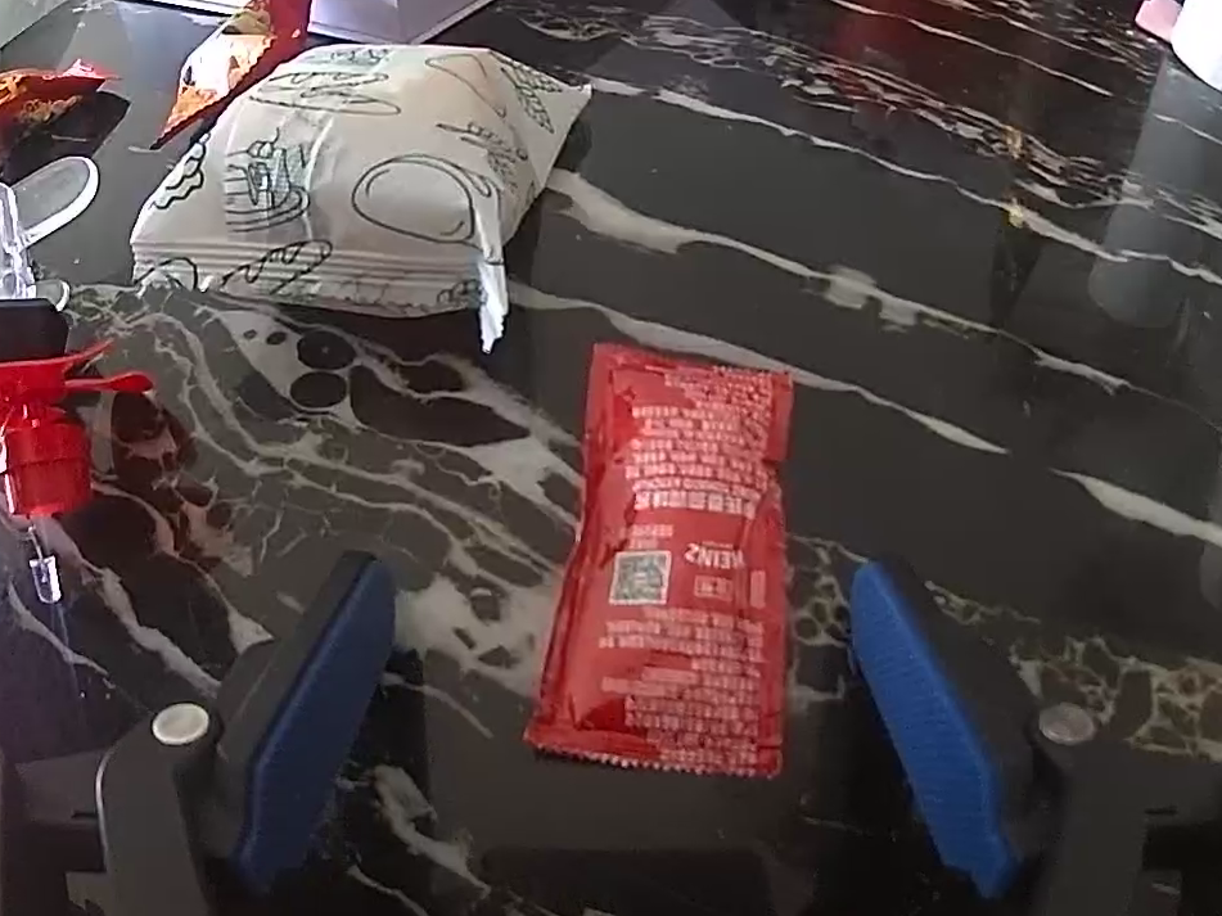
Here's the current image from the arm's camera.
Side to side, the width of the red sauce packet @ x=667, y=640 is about 0.036 metres.
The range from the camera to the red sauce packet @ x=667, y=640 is 0.117 metres.
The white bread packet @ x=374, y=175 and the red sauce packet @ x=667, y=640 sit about 0.093 metres from each other.
